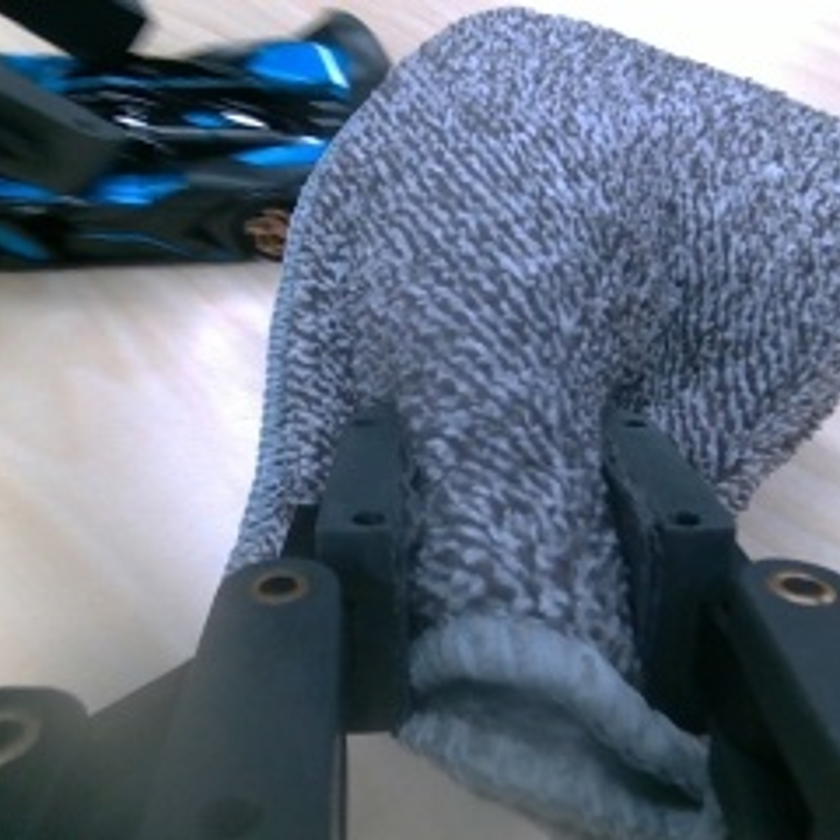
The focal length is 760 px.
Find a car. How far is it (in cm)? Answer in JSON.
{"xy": [229, 113], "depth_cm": 20.3}
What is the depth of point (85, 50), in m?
0.205
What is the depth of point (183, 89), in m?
0.203
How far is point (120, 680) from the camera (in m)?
0.152
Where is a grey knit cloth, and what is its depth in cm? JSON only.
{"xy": [600, 236], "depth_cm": 9.7}
